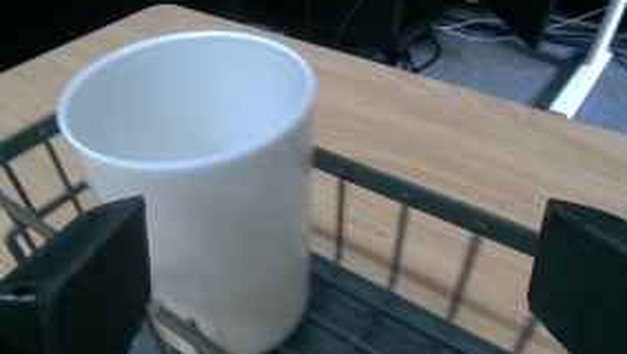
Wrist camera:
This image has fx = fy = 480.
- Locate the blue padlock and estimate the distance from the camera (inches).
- I can't tell, because I don't see any blue padlock.
- Point to the cup, then give the depth in inches.
- (204, 213), 4.9 inches
